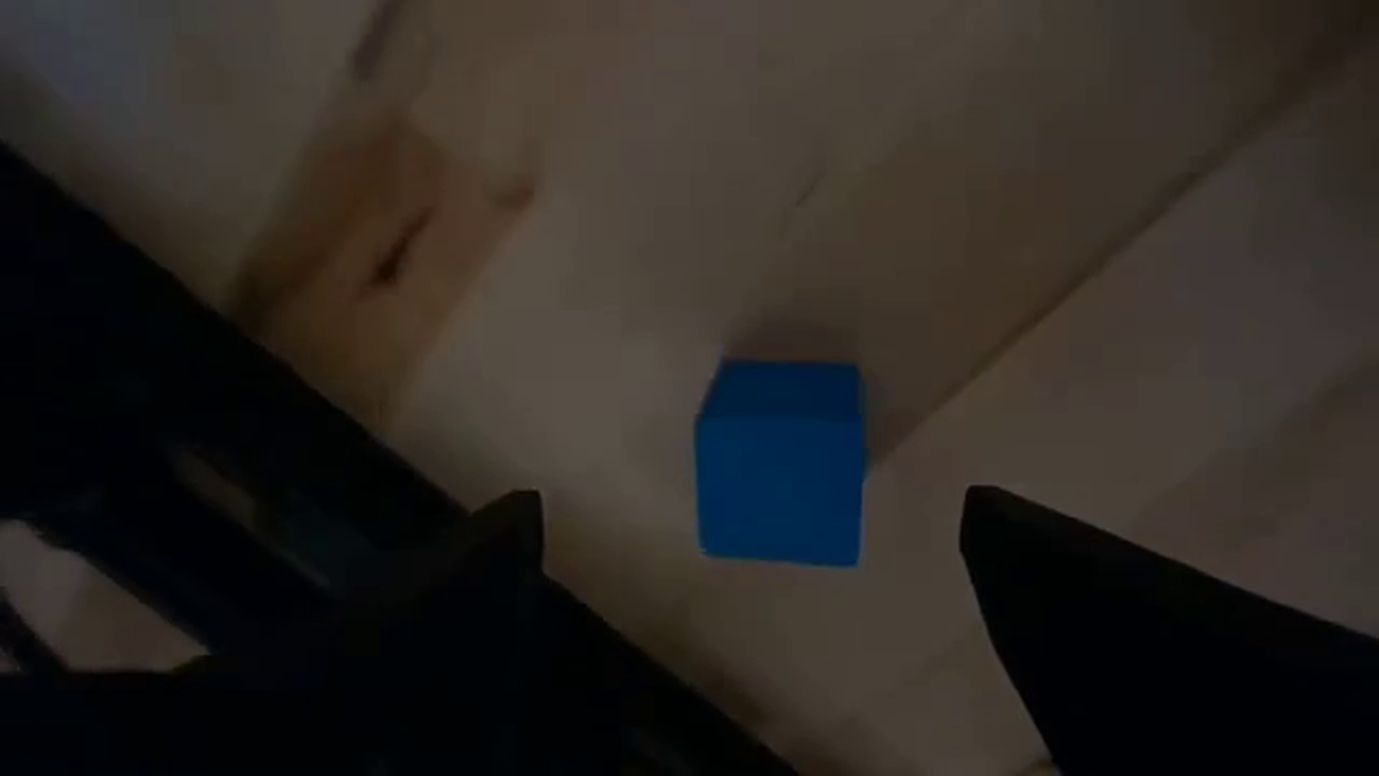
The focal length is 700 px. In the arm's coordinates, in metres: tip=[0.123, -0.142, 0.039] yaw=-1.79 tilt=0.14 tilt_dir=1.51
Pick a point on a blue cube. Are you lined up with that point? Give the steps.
Blue cube: pixel (781, 458)
Spot straight below the gripper: (762, 484)
Error right in the image: about 0.003 m
Error up in the image: about 0.005 m
Image right, in the arm's axes = (cos(yaw), sin(yaw)) = (cos(-1.79), sin(-1.79)) = (-0.217, -0.976)
Image up, in the arm's axes = (-sin(yaw), cos(yaw)) = (0.976, -0.217)
Move = error right * image right + error up * image up = 0.003 * (-0.217, -0.976) + 0.005 * (0.976, -0.217) = (0.004, -0.004) m
Target = tip + move = (0.123, -0.142) + (0.004, -0.004) = (0.127, -0.146) m
Distance to move = sqrt(0.004^2 + (-0.004)^2) = 0.006 m
Lined up (within 0.02 m)? 0.006 < 0.02, so yes
